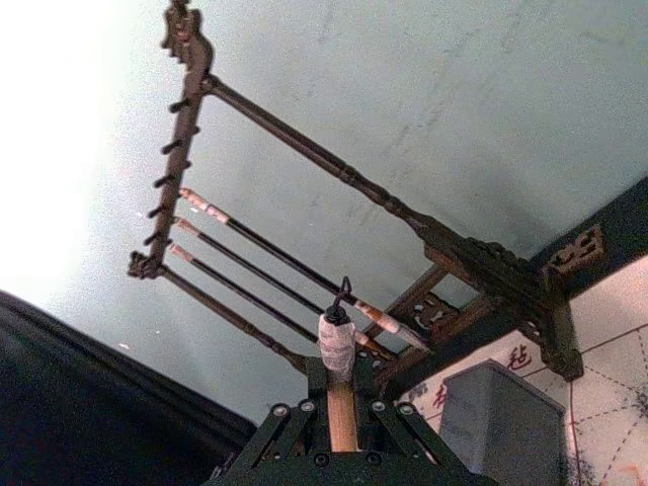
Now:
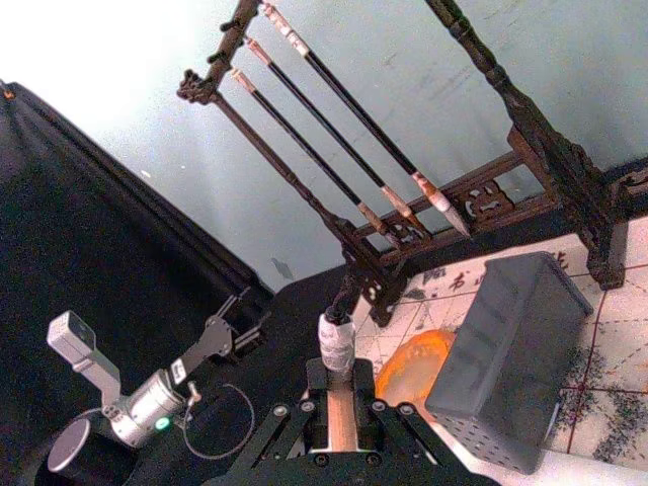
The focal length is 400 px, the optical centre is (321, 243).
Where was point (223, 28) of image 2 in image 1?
[151, 214]
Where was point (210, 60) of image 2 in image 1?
[147, 241]
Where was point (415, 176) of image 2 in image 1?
[358, 305]
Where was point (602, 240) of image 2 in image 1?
[547, 330]
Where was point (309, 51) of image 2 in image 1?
[229, 218]
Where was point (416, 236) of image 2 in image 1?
[383, 359]
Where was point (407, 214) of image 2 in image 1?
[364, 341]
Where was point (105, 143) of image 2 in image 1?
[80, 324]
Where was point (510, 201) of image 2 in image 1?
[454, 308]
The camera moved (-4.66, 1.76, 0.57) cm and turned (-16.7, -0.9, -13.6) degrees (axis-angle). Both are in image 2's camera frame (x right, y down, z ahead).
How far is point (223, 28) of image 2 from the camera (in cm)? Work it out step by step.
Match in image 1: (151, 214)
Lens distortion: small
Corrected for the turn = (151, 214) rotated by (16.7, 0.9, 13.6) degrees = (172, 49)
Parallax in x = 172 - 223 = -51 px
Pixels from centre = 172 - 321 = -149 px
Depth = (focal length * move right - pixels from centre * move ahead) / parallax = (400 * (-4.66) - (-149) * 0.57) / (-51) = (-1864 - (-84.93)) / (-51) = -1779.07 / (-51) = 34.9 cm
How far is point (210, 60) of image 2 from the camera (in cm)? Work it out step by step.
Match in image 1: (147, 241)
Lens distortion: small
Corrected for the turn = (147, 241) rotated by (16.7, 0.9, 13.6) degrees = (164, 79)
Parallax in x = 164 - 210 = -46 px
Pixels from centre = 164 - 321 = -157 px
Depth = (focal length * move right - pixels from centre * move ahead) / parallax = (400 * (-4.66) - (-157) * 0.57) / (-46) = (-1864 - (-89.49)) / (-46) = -1774.51 / (-46) = 38.6 cm
